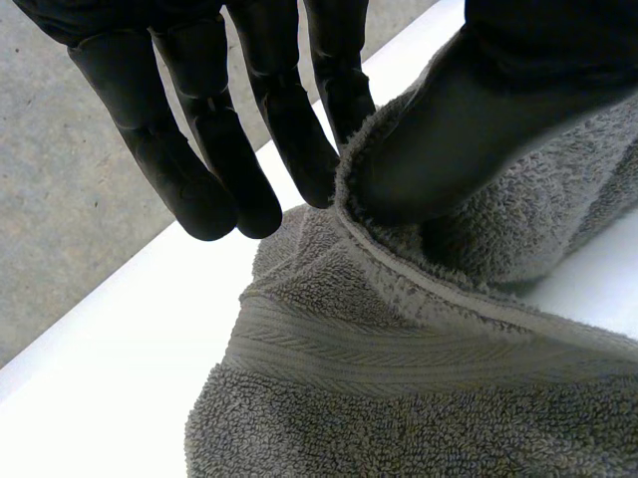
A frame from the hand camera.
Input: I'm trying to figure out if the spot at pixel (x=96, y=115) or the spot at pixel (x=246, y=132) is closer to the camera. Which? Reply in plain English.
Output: I'd say the spot at pixel (x=96, y=115).
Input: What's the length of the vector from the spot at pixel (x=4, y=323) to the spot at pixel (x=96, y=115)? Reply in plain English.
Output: Around 34.1 cm, point to point.
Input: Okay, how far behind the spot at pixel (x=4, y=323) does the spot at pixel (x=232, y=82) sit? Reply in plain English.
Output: Around 11.4 cm deeper.
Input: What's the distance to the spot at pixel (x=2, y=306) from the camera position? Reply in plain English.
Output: 57.3 cm.
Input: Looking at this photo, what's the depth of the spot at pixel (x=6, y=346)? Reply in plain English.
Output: Depth: 58.4 cm.
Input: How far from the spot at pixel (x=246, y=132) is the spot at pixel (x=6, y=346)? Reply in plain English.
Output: Just about 51.1 cm.
